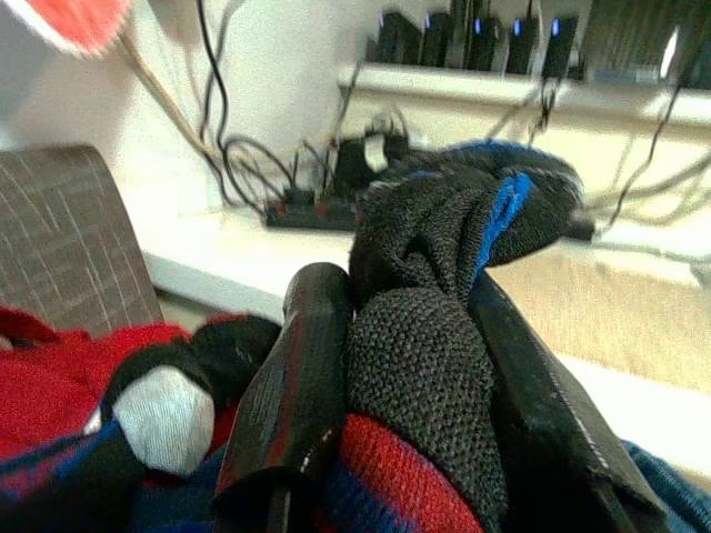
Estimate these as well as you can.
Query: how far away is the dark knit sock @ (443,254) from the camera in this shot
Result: approximately 7.5 cm
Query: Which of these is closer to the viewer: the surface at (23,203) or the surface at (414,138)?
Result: the surface at (23,203)
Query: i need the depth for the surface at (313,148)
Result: approximately 77.2 cm
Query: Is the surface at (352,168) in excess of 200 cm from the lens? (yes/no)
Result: no
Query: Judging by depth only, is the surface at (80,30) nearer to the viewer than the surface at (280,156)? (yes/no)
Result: yes
